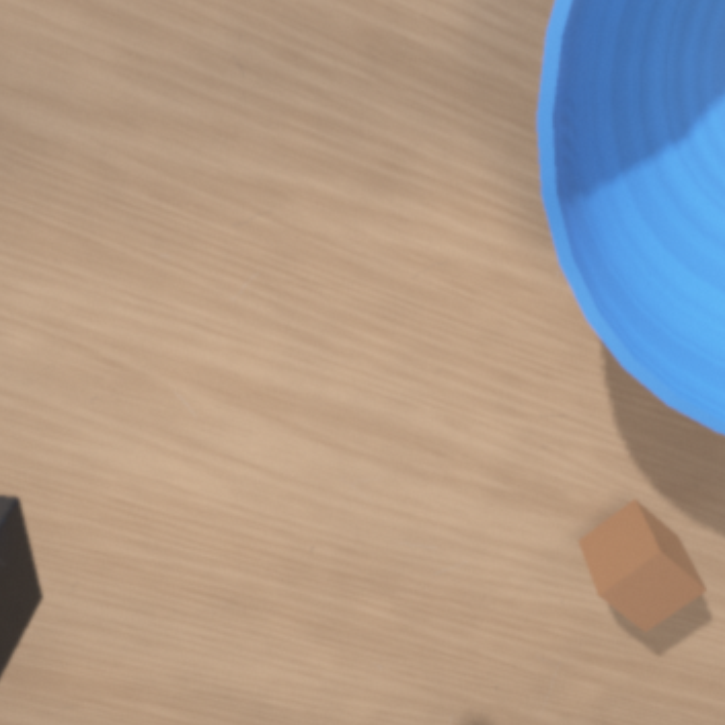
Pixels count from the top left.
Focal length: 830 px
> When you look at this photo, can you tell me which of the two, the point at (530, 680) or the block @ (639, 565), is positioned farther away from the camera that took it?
point at (530, 680)
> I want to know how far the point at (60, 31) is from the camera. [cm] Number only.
19.0
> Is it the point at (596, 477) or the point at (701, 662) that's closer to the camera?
point at (596, 477)
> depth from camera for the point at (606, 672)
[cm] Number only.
30.8
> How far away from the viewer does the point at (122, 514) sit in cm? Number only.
26.2
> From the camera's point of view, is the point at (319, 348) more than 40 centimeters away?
No.
